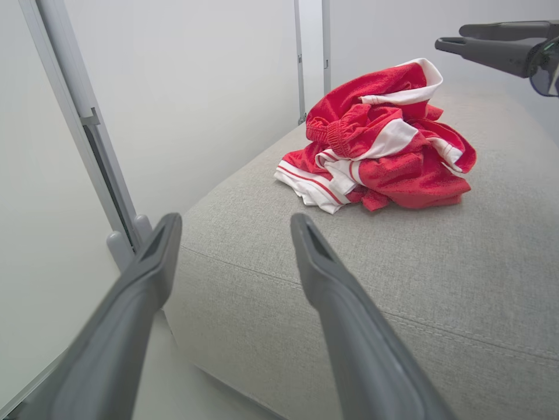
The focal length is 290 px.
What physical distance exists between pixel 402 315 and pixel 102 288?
609 millimetres

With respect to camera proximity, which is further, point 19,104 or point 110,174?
point 110,174

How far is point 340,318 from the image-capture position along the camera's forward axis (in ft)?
0.218

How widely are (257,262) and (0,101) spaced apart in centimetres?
47.4

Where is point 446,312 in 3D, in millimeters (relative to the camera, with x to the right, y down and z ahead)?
(140, 86, 255)

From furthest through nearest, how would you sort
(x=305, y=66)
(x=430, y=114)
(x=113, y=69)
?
1. (x=305, y=66)
2. (x=113, y=69)
3. (x=430, y=114)

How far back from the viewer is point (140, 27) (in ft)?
1.886

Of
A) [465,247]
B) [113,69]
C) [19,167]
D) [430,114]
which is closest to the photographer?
[465,247]

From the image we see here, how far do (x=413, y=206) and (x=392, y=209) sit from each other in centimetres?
2.2

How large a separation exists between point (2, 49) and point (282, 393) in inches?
25.32

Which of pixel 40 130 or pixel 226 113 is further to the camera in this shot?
pixel 226 113

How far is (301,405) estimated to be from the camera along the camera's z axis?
347 mm

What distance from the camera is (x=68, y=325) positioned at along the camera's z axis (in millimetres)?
536

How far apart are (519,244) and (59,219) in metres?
0.676

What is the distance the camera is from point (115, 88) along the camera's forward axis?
0.549 meters

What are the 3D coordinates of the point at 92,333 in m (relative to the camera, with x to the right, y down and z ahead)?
(-0.041, 0.027, 0.058)

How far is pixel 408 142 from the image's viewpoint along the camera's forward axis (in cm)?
31.0

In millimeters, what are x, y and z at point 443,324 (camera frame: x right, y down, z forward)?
(135, 95, 252)

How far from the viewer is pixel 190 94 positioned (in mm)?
746

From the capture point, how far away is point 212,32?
0.781 m

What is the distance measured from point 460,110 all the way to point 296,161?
459mm

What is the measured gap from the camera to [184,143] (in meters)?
0.762

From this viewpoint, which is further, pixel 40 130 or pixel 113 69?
pixel 113 69
